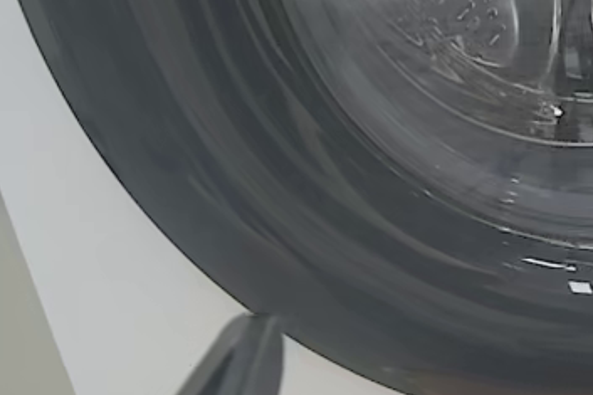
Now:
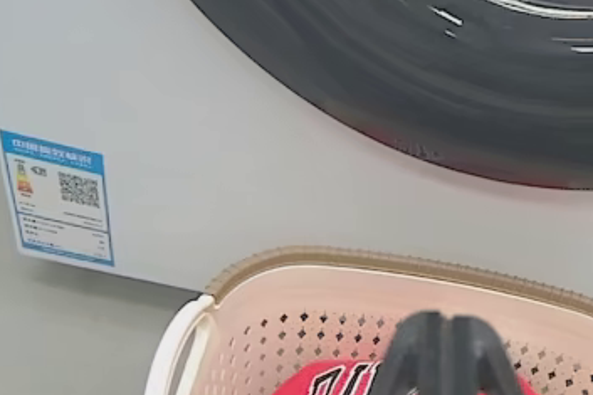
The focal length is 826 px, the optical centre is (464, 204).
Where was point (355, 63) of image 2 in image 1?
[445, 343]
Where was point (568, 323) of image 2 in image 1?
out of view
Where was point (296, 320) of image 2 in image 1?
out of view
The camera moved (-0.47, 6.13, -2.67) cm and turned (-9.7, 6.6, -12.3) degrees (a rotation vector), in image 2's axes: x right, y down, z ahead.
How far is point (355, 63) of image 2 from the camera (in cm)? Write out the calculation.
Same point in image 1: (445, 343)
Lens distortion: small
With the camera's turn undone = (445, 343) rotated by (9.7, -6.6, 12.3) degrees = (336, 186)
Disparity in y = 186 - 63 = 123 px
Pixels from centre = 186 - 204 = -18 px
Depth = (focal length · move down - pixels from centre · move ahead) / disparity = (826 · 6.13 - (-18) · (-2.67)) / 123 = (5063.38 - 48.06) / 123 = 5015.32 / 123 = 40.8 cm
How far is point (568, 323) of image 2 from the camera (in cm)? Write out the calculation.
Same point in image 1: out of view, so can't triangulate
Depth ≈ 50.6 cm
